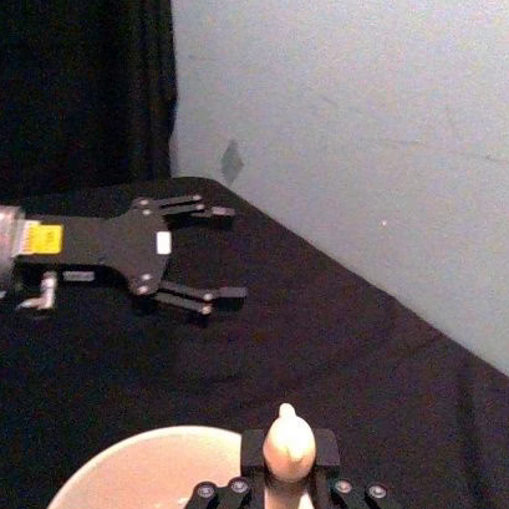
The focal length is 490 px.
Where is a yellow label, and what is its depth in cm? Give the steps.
Pixel: (45, 238)
Endpoints: (26, 240), (61, 240)
Size in the image = 61 − 26 = 35 px
True size ≈ 2.1 cm
Depth = focal length × true size / size in the image = 490 × 2.1 / 35 = 29.4 cm
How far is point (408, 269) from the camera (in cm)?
52.8
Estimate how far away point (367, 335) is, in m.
0.48
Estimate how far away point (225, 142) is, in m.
0.79
